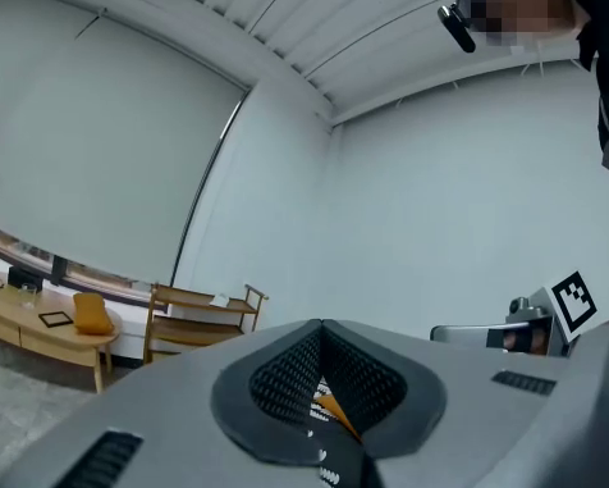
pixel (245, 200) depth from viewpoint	5 feet
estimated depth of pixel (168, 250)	4 feet
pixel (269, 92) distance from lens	5 feet
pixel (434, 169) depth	4 feet
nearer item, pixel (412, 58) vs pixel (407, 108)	Pixel (412, 58)
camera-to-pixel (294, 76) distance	5 feet
